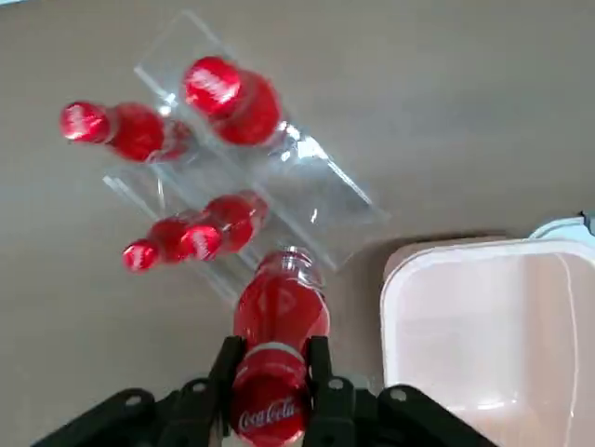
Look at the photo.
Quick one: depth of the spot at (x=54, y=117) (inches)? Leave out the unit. 20.1
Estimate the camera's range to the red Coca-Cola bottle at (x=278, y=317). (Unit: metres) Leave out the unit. 0.159
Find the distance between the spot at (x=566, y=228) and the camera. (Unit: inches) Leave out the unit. 19.2
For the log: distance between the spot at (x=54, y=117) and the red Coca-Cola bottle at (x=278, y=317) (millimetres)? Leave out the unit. 526
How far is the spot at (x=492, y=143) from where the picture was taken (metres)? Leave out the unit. 0.481
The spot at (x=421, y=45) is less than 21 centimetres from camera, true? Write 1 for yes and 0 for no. 0
